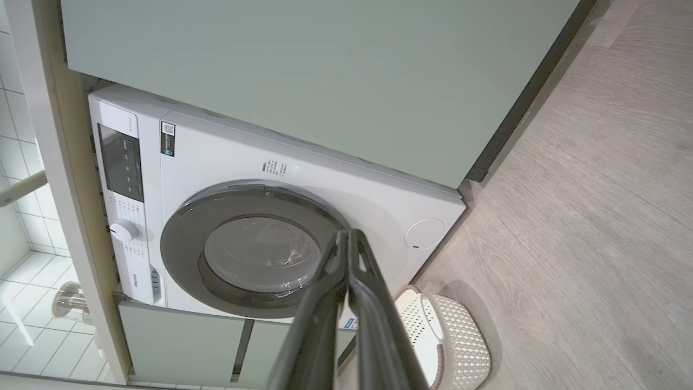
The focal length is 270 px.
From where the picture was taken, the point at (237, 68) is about 0.460 meters away.
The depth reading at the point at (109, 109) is 0.485 meters.
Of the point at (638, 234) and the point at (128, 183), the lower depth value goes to the point at (638, 234).
